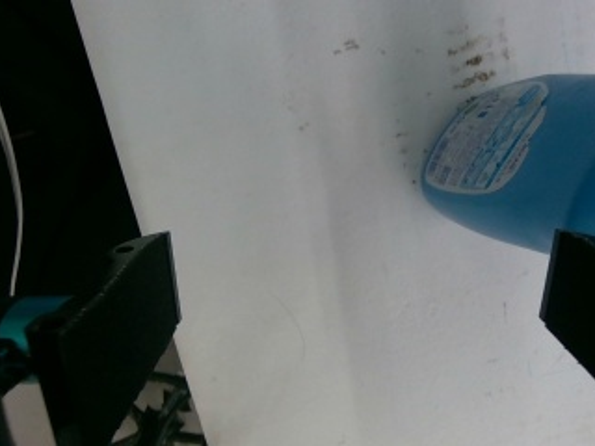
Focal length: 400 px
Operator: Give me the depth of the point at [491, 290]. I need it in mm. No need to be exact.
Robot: 279 mm
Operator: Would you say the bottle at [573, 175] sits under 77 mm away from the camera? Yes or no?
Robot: no
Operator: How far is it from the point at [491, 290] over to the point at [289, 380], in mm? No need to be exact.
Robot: 159 mm
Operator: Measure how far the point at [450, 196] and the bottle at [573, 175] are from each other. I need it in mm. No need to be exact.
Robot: 87 mm
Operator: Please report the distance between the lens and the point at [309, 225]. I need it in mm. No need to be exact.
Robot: 271 mm
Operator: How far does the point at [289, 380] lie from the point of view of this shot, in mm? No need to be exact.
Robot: 293 mm
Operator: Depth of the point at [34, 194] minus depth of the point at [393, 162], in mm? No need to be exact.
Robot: 72 mm
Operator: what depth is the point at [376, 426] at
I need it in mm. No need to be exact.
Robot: 300 mm
